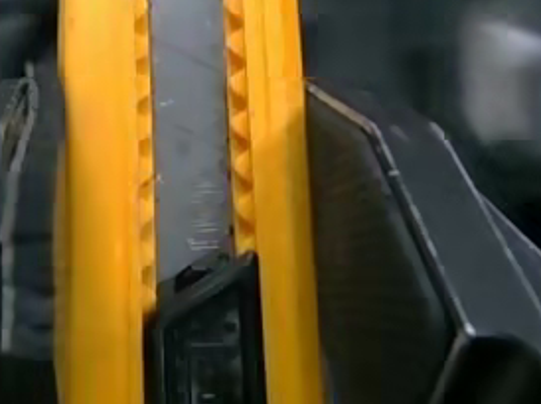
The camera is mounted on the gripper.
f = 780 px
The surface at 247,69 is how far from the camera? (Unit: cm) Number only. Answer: 9.2
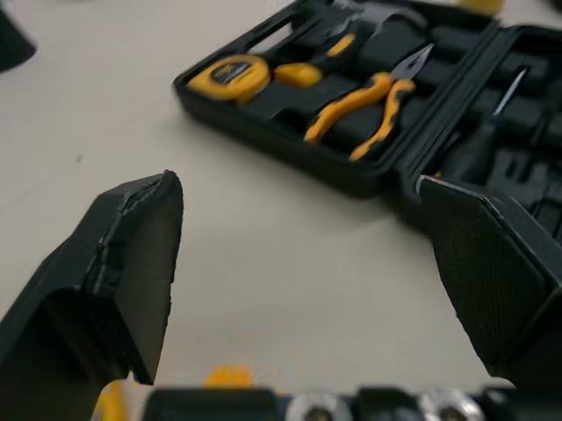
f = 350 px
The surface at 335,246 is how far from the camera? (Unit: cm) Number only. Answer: 20.9
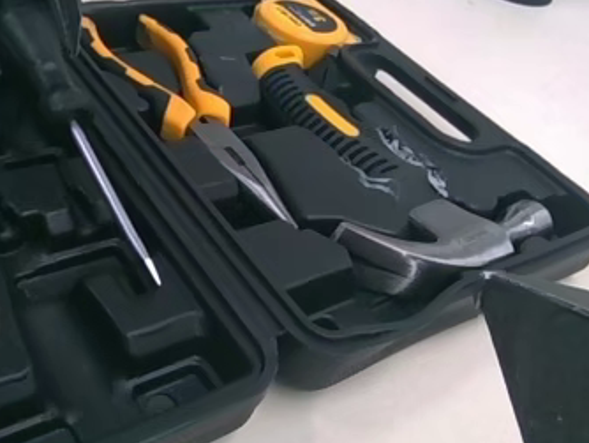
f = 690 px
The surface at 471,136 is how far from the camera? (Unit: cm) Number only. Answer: 36.1
